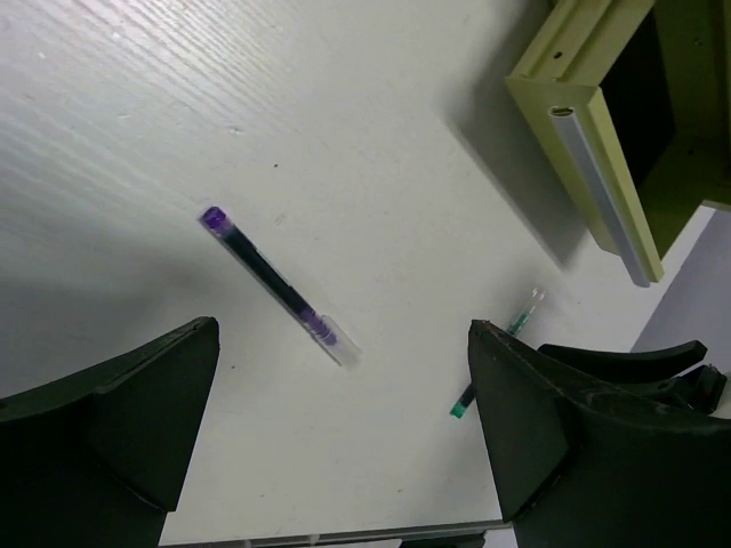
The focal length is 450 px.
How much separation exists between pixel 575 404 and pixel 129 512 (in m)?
0.09

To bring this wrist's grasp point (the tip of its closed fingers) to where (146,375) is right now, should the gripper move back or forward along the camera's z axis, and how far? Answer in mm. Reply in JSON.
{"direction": "back", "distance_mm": 49}

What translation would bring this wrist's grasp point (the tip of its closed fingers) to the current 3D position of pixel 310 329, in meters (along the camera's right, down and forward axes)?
(-0.022, 0.013, 0.113)

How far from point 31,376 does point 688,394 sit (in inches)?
14.43

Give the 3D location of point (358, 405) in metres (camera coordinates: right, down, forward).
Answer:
(0.001, 0.091, 0.321)

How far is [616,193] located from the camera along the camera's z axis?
10.59 inches

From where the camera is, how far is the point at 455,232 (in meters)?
0.31

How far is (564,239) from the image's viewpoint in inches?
16.16

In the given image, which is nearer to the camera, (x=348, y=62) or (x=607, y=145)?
(x=348, y=62)

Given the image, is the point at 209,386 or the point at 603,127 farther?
the point at 603,127

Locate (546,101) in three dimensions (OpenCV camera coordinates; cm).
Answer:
(10.1, -9.5, 23.8)

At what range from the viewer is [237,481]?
27.7 cm

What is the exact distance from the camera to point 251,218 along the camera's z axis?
21.5cm

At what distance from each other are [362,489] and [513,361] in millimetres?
307

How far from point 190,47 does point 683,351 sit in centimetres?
38.1

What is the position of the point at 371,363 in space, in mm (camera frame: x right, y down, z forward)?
(10, 59, 313)

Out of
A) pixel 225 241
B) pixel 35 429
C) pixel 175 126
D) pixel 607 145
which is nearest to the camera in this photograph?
pixel 35 429

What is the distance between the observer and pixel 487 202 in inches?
12.60

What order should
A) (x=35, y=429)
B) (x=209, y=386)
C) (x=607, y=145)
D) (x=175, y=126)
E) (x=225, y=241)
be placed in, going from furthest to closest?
(x=607, y=145)
(x=225, y=241)
(x=175, y=126)
(x=209, y=386)
(x=35, y=429)

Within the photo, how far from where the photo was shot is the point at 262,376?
25.7 centimetres

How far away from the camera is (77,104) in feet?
0.51

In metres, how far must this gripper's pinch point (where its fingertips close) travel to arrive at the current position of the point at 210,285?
0.09

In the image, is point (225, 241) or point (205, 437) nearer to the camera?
point (225, 241)

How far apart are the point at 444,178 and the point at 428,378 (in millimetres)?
165

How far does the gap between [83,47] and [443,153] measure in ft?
0.63

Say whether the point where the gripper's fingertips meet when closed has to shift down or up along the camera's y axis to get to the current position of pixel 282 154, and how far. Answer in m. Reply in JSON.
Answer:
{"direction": "up", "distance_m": 0.075}

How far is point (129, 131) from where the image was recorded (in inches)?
6.69
